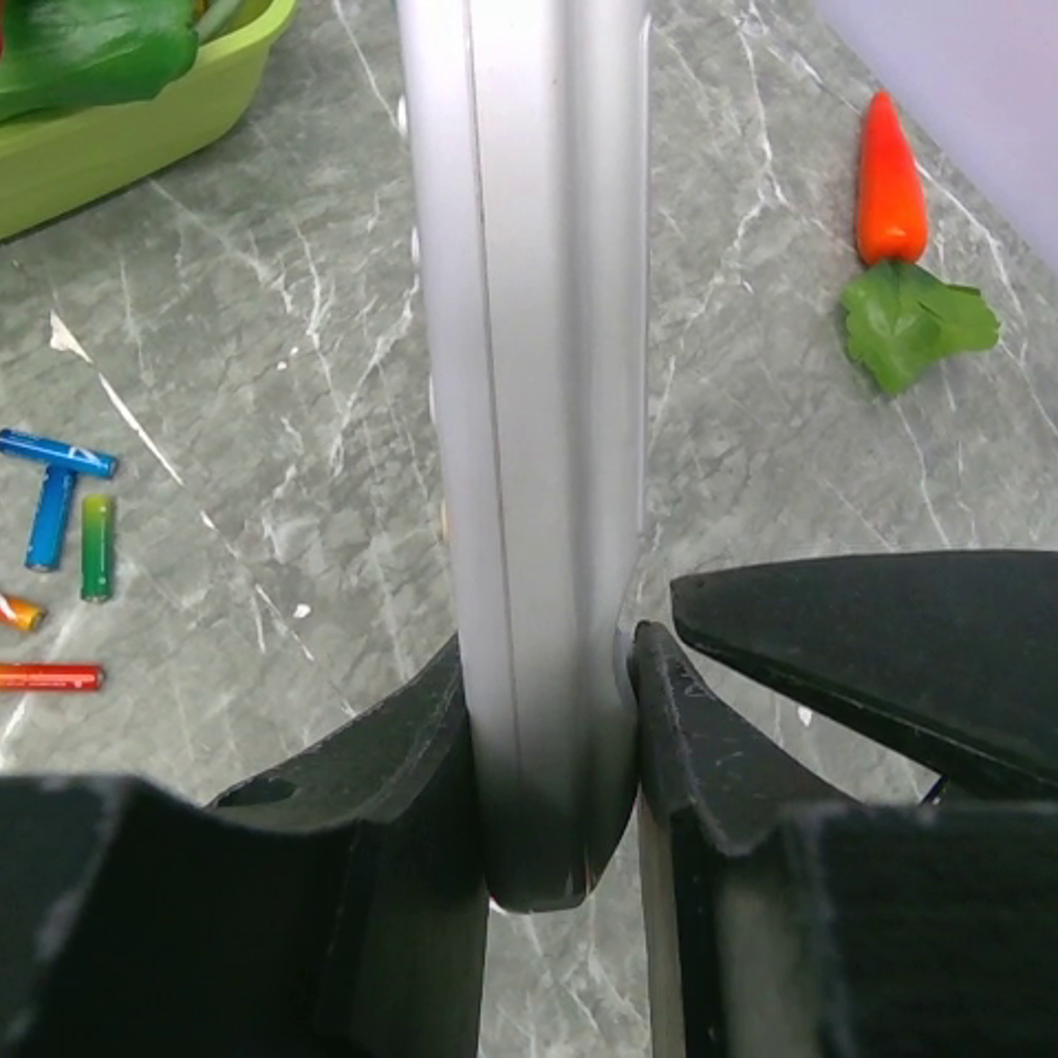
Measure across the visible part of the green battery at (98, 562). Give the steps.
True size ≈ 4.4 cm
Edges: (98, 494), (98, 600)
Size in the image = 600 − 494 = 106 px
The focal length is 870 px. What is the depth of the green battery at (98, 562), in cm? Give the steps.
Distance = focal length × true size / size in the image = 870 × 4.4 / 106 = 36.1 cm
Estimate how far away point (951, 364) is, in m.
0.569
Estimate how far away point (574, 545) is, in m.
0.089
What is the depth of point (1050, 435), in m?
0.577
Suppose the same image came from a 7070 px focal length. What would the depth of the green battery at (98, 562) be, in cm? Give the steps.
Distance = focal length × true size / size in the image = 7070 × 4.4 / 106 = 293.5 cm
